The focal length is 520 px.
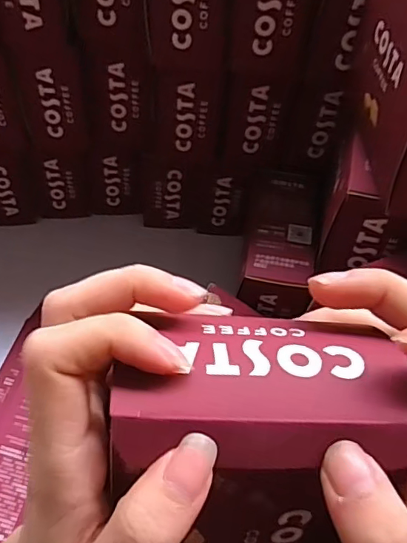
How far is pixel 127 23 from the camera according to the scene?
1.269ft

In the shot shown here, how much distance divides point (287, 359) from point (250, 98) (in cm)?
30.1

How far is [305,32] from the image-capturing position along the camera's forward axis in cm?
36.2

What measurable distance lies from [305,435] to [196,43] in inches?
12.00

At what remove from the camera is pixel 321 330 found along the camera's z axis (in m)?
0.171

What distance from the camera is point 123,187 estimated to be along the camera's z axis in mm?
511

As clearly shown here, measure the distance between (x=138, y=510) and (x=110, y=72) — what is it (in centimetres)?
36.6

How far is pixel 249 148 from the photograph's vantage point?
1.471 feet

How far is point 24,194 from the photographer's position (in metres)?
0.493

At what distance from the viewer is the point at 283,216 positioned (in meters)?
0.429

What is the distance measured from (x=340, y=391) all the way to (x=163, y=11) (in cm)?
29.7

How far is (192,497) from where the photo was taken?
133 mm

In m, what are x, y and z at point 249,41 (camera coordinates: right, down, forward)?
(0.029, -0.155, 0.369)

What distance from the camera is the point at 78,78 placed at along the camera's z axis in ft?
1.353

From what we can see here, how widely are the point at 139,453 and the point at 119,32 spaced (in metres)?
0.344

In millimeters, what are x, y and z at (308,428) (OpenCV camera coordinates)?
(29, 44, 143)

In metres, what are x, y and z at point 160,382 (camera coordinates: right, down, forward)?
(-0.013, 0.032, 0.145)
